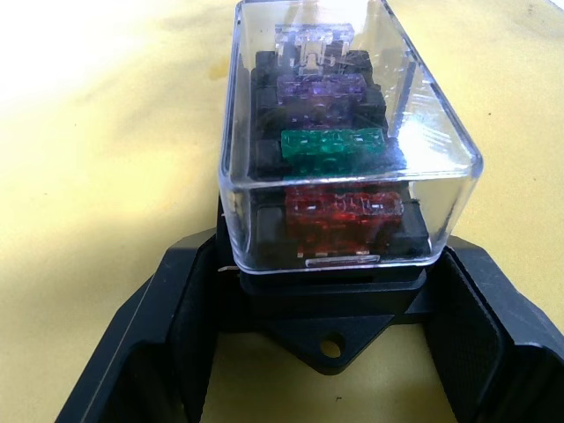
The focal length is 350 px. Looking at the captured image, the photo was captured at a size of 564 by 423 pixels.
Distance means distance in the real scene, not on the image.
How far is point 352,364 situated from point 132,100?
14.3 cm

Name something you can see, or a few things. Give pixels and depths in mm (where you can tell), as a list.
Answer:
- clear cover (339,132)
- fuse box (330,292): 72 mm

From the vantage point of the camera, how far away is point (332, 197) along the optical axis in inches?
2.47

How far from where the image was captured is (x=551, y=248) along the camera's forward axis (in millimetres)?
102

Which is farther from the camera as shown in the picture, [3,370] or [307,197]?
[3,370]

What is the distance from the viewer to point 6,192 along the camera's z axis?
124 millimetres

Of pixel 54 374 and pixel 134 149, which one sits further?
pixel 134 149

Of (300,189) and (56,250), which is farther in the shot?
(56,250)

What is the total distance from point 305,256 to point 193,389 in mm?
34

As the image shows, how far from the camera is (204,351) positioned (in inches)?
2.93

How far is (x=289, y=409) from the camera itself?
0.080 m

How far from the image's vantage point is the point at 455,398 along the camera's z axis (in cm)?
7.4

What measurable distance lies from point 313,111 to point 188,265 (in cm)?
4.9

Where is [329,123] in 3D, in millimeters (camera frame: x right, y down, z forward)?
(11, -21, 84)

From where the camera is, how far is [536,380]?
0.057 m

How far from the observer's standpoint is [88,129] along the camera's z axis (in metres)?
0.145

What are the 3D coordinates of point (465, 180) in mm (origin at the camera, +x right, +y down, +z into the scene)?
(32, -6, 60)

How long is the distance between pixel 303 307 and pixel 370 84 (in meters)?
0.064
